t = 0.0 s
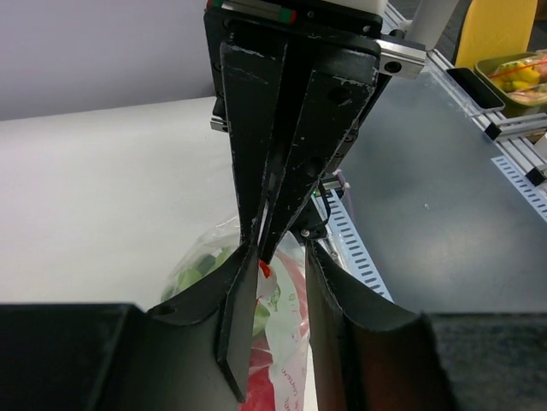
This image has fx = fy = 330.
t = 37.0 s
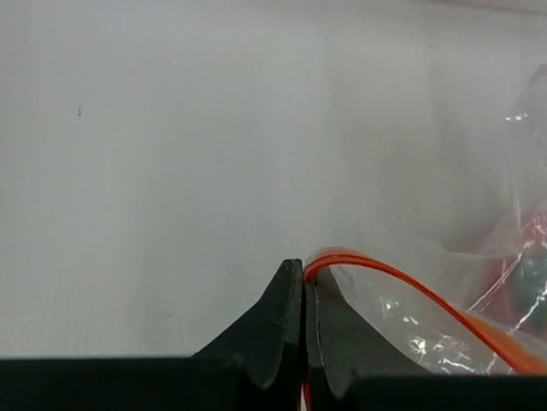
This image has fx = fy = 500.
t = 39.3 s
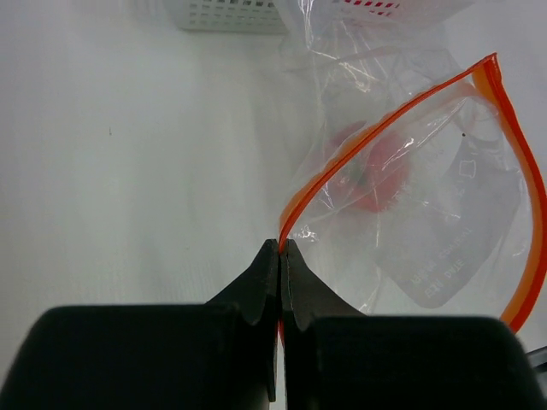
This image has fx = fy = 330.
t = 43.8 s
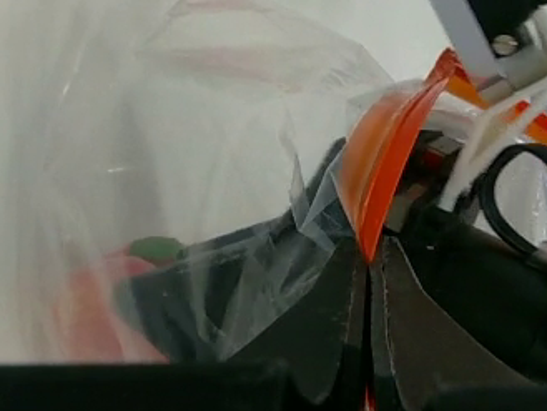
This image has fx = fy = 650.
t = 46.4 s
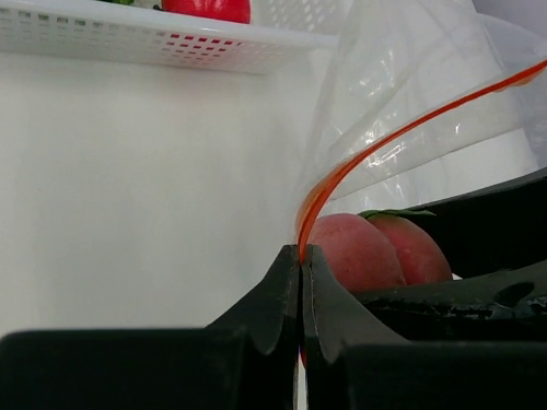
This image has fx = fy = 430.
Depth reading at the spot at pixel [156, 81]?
About 38.0 cm.
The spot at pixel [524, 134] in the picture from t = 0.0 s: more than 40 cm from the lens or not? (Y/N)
Y
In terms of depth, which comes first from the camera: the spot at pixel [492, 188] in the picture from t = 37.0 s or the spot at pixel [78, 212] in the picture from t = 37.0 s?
That's the spot at pixel [78, 212] in the picture from t = 37.0 s.
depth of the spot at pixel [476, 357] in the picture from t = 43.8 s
Depth: 8.2 cm.
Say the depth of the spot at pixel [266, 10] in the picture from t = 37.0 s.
About 30.5 cm from the camera.
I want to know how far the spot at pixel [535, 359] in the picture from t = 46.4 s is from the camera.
Maybe 3.2 cm.
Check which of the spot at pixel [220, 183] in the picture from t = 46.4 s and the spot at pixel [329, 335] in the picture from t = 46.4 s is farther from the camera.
The spot at pixel [220, 183] in the picture from t = 46.4 s, it's more distant.
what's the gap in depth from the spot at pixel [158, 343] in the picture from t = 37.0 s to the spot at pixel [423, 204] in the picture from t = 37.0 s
Roughly 4.1 cm farther from the camera.
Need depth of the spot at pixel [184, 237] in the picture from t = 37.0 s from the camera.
Roughly 26.3 cm.
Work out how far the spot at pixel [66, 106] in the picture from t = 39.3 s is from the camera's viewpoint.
I'd estimate 27.3 cm.
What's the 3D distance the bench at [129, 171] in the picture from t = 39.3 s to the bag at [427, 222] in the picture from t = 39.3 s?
Close to 28.2 cm.
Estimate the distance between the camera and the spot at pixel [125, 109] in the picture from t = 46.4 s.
Roughly 36.0 cm.
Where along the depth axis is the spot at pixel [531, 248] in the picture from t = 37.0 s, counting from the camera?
30.5 cm.
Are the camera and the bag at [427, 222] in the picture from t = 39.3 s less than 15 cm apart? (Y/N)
N
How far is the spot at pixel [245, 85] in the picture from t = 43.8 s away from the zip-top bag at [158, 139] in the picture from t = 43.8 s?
approx 7.5 cm
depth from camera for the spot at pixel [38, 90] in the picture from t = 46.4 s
I'd say 33.5 cm.
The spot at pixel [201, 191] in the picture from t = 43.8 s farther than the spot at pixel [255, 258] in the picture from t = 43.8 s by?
Looks like 19.2 cm.
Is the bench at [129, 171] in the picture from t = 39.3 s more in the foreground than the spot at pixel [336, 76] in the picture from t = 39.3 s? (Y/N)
Y
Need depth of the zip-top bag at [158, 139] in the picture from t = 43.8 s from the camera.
I'd say 37.1 cm.
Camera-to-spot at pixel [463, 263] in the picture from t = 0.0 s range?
Roughly 51.1 cm.
